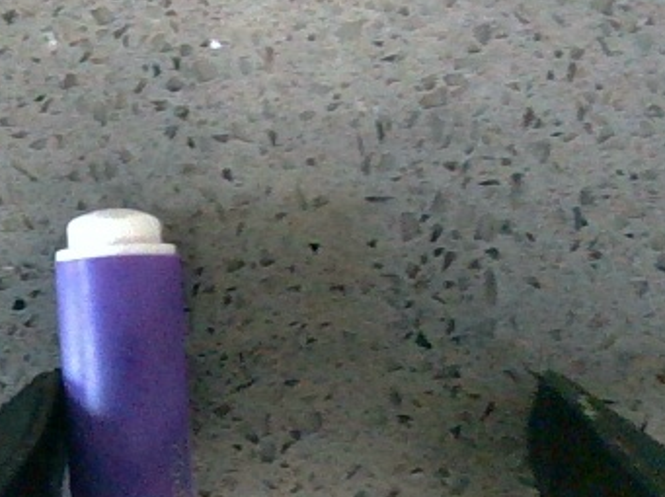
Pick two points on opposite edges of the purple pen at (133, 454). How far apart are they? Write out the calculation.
True size ≈ 1.4 cm
Endpoints: (69, 458), (188, 451)
Size in the image = √((188 - 69)² + (458 - 451)²) = 119 px
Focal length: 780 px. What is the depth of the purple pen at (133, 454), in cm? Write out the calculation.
Depth = focal length · true size / size in the image = 780 · 1.4 / 119 = 9.2 cm
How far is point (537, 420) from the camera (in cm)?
10.0
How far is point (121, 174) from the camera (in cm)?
10.6
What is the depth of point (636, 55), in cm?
10.6
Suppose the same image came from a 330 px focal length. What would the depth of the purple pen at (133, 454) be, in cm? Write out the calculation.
Depth = focal length · true size / size in the image = 330 · 1.4 / 119 = 3.9 cm
